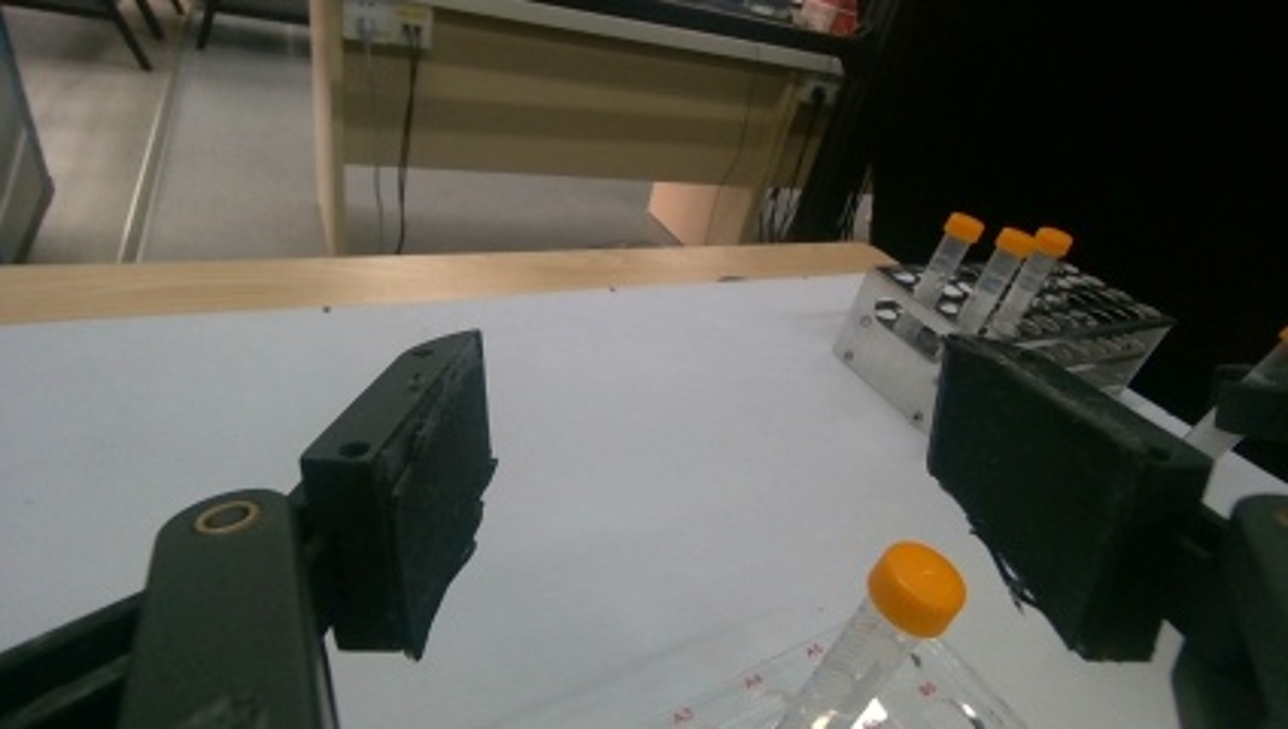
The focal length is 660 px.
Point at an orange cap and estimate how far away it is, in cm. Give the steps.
Position in the image: (915, 581)
Edges: (890, 621), (941, 557)
Apparent size = sqrt((941 - 890)^2 + (621 - 557)^2) = 82 px
True size: about 2.1 cm
Distance from the camera = focal length * true size / apparent size = 660 * 2.1 / 82 = 16.9 cm
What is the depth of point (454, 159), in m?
1.546
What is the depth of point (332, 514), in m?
0.066
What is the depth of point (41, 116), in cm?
206.9
